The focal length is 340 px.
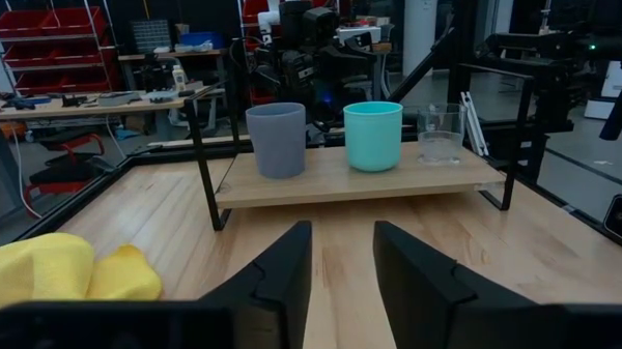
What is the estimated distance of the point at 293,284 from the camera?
2.79 inches

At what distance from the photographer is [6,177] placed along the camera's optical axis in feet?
7.72

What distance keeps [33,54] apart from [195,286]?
14.547 feet

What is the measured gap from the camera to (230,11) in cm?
360.2

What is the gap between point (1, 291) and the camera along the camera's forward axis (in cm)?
30.5

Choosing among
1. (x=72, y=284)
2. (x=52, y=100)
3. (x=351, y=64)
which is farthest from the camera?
(x=52, y=100)

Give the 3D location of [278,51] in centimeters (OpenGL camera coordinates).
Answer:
(-6.1, 23.1, -63.4)

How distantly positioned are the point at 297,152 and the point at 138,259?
0.25 m

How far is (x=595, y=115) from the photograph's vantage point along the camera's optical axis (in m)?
3.08

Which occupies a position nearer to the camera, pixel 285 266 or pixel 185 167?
pixel 285 266

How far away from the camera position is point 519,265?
0.36m

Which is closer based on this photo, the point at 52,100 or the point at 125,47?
the point at 52,100

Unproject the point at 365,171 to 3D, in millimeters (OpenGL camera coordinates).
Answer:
(86, 5, -528)

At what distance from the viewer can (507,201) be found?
0.47 m

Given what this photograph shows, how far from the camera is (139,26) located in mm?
3537

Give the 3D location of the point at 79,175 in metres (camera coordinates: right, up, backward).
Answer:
(-1.584, -0.007, -2.312)

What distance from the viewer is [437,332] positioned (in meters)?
0.07

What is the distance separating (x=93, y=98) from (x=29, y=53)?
2243 mm

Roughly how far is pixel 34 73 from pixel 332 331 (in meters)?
4.53

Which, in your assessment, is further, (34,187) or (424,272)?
(34,187)

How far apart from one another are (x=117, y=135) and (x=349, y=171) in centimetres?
363.4

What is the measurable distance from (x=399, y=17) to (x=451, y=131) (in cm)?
412.4

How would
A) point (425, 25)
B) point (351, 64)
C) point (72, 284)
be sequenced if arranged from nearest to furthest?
point (72, 284)
point (351, 64)
point (425, 25)
